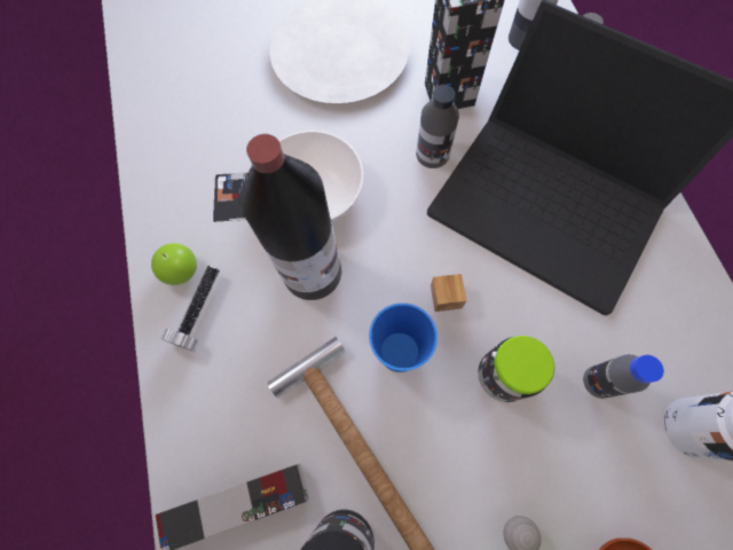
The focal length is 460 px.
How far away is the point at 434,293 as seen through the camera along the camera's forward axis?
25.41 inches

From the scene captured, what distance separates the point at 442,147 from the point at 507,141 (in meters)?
0.127

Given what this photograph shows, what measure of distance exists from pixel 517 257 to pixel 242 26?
0.652m

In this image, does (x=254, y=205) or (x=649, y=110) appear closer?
(x=254, y=205)

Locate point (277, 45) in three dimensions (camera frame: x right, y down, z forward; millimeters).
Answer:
(-157, -406, 817)

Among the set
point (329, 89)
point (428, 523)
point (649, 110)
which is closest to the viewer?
point (428, 523)

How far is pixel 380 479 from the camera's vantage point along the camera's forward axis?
569mm

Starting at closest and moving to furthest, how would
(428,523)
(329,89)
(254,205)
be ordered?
(254,205) < (428,523) < (329,89)

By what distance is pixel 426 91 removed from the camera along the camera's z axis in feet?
2.612

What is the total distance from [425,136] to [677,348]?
461mm

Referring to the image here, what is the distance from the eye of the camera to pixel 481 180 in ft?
2.366

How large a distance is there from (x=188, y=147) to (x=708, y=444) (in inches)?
32.85

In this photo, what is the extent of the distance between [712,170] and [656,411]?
151.5cm

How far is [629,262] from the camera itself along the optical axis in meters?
0.670

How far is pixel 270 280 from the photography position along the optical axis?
688mm

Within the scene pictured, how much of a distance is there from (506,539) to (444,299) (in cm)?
29.5

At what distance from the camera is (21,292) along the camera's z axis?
160.6 centimetres

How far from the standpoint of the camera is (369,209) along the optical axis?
72.4 centimetres

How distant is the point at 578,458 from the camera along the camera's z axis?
1.951ft

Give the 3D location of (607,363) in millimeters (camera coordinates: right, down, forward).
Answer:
(297, 109, 570)

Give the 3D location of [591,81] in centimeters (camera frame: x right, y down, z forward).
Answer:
(31.5, -27.0, 64.7)

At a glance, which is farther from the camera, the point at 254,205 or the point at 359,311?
the point at 359,311

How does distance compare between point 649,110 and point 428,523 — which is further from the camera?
point 649,110
